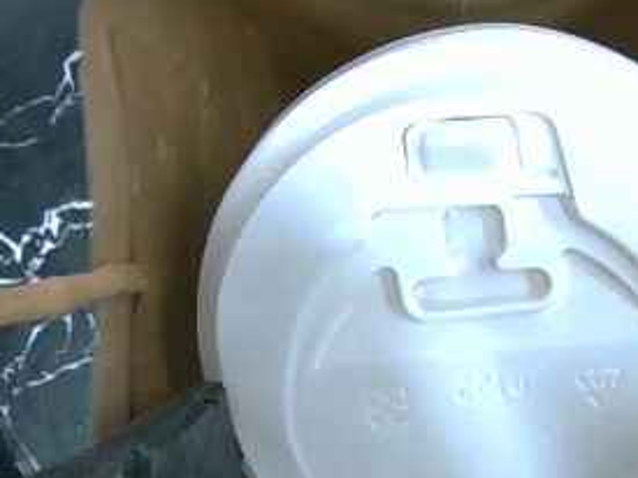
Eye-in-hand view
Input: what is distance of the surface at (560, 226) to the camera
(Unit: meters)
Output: ~0.134 m
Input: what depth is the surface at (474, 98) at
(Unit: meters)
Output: ~0.131 m
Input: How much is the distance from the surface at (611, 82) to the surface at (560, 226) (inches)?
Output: ~0.8 in
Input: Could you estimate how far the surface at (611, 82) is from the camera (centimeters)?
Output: ~12.9 cm
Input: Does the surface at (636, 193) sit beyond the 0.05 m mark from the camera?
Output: yes
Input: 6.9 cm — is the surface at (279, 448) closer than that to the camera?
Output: no
